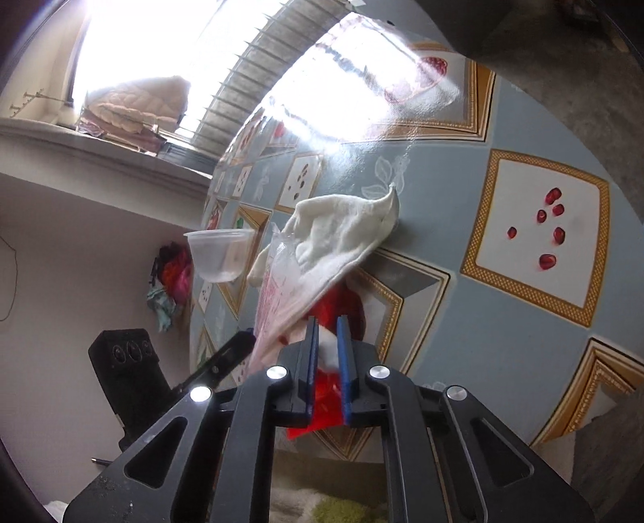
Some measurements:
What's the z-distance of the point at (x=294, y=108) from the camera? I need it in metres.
approx. 0.256 metres
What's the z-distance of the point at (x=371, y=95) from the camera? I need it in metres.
approx. 0.150 metres
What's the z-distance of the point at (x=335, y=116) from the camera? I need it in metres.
approx. 0.181 metres
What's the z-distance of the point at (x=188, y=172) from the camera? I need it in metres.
approx. 1.129 metres
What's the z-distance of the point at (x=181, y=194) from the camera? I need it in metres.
approx. 1.220 metres
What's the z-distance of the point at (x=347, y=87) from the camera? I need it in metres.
approx. 0.178 metres
